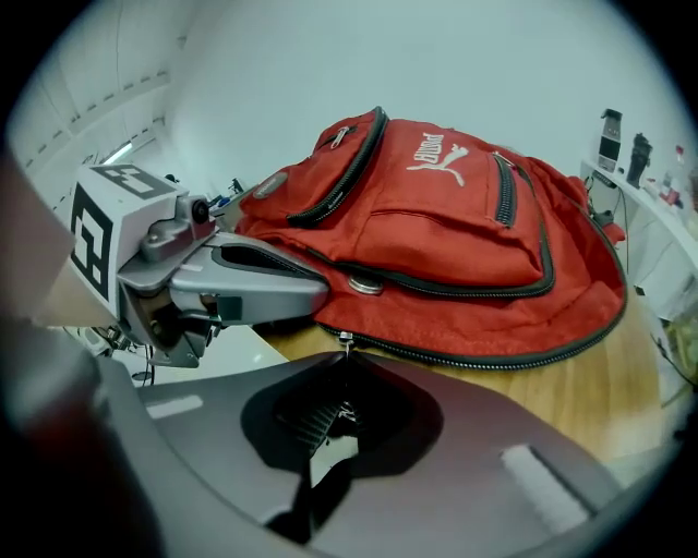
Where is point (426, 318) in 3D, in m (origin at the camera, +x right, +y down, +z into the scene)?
(0.052, 0.030, 0.104)

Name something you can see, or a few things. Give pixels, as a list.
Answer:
- outermost zip [491, 361]

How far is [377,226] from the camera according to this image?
119 mm

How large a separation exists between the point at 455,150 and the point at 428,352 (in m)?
0.172

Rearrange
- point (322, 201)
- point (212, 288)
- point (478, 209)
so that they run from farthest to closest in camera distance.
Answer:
point (322, 201)
point (478, 209)
point (212, 288)

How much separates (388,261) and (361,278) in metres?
0.037

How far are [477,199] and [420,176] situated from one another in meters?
0.048

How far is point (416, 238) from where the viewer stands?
103 mm

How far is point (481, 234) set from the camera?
0.303ft

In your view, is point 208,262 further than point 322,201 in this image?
No

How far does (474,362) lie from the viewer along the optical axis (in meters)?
0.078

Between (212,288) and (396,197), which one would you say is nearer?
(212,288)

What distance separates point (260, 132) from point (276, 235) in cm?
151.3

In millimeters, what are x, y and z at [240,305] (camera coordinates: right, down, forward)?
(-62, 17, 83)

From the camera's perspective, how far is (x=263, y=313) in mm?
94

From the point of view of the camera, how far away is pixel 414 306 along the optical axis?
0.121m

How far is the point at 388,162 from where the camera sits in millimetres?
146

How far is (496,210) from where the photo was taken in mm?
90
